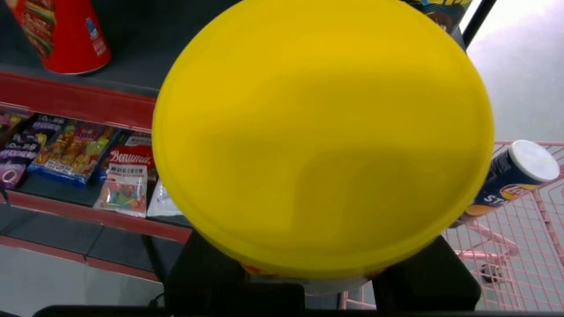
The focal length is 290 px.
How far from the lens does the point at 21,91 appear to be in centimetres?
31.8

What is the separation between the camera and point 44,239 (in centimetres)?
102.5

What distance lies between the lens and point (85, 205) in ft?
2.193

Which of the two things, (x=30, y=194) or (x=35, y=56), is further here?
(x=30, y=194)

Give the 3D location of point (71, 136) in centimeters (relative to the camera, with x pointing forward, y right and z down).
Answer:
(73.9, -53.0, -6.1)

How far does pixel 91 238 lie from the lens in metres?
1.026

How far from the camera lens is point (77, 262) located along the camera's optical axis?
105.4 cm

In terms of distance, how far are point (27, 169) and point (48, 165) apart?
64mm

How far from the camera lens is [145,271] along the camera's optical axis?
0.978 metres

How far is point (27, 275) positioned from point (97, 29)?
117.1 cm

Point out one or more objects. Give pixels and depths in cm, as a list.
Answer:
- cart (529, 238): 112.9 cm

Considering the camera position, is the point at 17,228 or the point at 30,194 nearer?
the point at 30,194

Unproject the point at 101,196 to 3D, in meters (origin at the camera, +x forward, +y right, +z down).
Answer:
(0.670, -0.411, 0.084)

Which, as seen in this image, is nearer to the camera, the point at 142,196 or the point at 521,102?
the point at 142,196

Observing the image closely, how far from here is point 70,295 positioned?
1008mm

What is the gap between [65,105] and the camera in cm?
31.6

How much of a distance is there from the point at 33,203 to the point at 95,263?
1.309 feet

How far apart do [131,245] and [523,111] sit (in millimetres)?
2109
